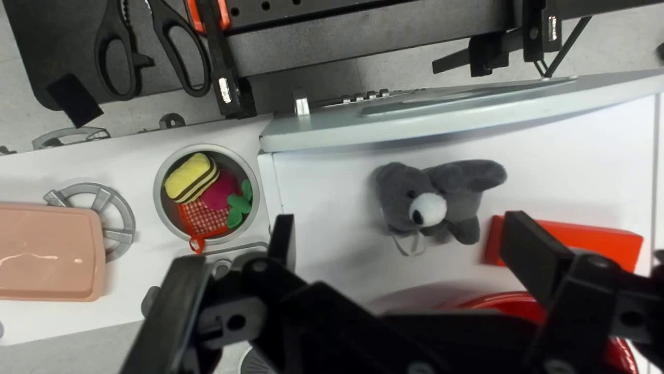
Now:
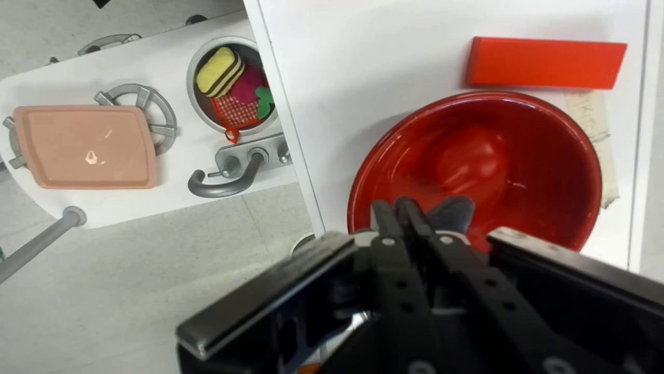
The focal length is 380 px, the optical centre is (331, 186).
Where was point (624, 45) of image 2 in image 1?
[641, 238]
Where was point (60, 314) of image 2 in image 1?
out of view
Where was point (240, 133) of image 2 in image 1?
[206, 242]
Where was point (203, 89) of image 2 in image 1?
[171, 195]
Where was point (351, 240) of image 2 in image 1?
moved
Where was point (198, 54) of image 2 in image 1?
[171, 159]
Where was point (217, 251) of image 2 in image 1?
hidden
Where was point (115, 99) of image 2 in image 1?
[68, 199]
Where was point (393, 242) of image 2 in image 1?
on the gripper
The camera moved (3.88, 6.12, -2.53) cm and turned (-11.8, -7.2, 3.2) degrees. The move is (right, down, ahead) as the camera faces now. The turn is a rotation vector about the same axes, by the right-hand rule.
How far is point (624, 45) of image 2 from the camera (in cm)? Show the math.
In image 1: (641, 238)
Lens distortion: small
With the camera's turn undone = (641, 238) rotated by (11.8, 7.2, -3.2) degrees = (730, 140)
Disparity in x = 730 − 624 = 106 px
Pixels from centre = 730 − 331 = 399 px
Depth = (focal length × move right − pixels from centre × move ahead) ÷ disparity = (380 × 3.88 − 399 × (-2.53)) ÷ 106 = (1474.4 − (-1009.47)) ÷ 106 = 2483.87 ÷ 106 = 23.4 cm
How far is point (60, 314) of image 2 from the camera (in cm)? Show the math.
In image 1: out of view, so can't triangulate
Depth by eye ≈ 137.7 cm
